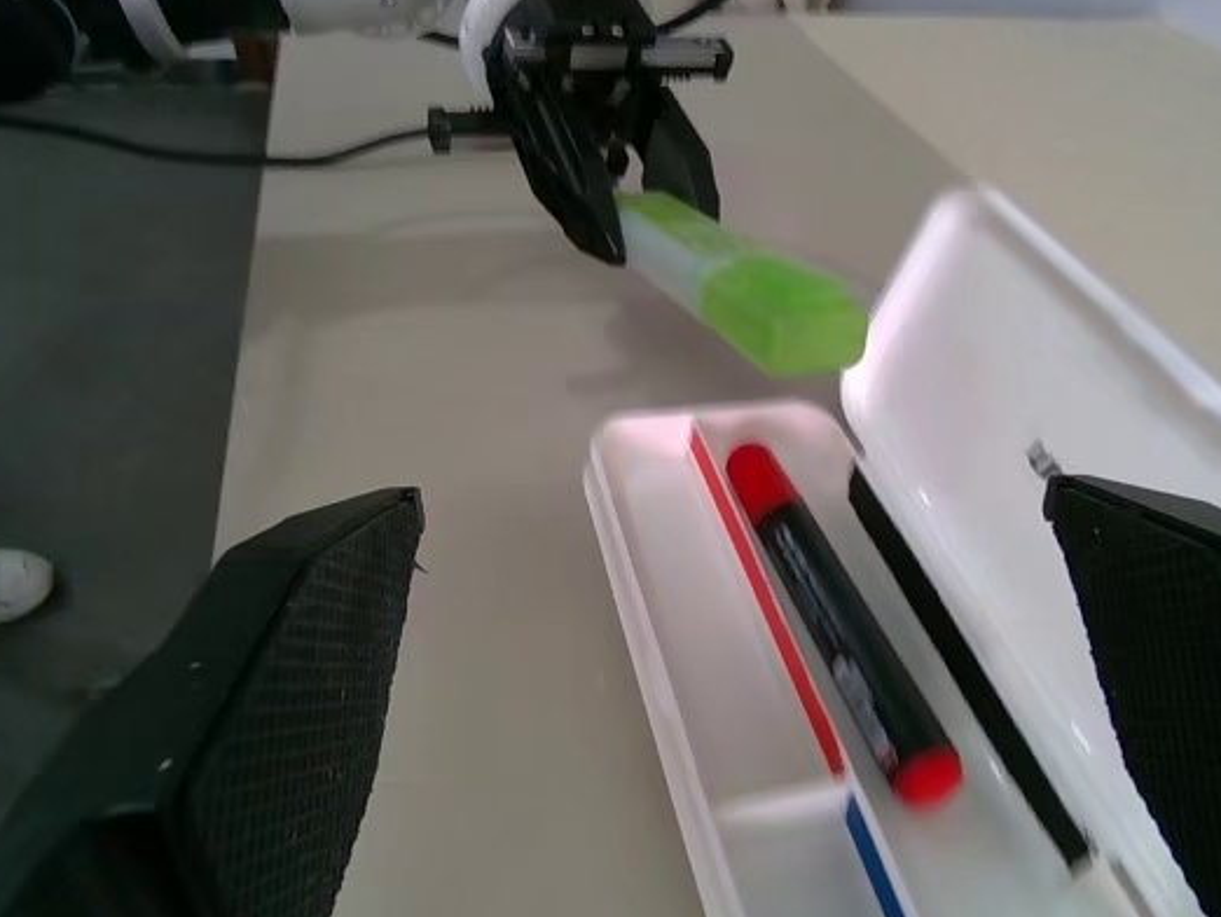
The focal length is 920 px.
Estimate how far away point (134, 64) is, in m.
0.34
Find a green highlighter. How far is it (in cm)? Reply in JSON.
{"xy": [784, 314], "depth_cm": 22.7}
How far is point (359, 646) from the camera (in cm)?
8.2
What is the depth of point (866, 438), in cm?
30.8
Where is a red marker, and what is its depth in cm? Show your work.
Pixel: (904, 735)
Edge pixels: (814, 639), (866, 608)
Apparent size = √((866 − 814)² + (639 − 608)²) = 61 px
Actual size ≈ 1.6 cm
Distance = focal length × actual size / apparent size = 920 × 1.6 / 61 = 24.1 cm
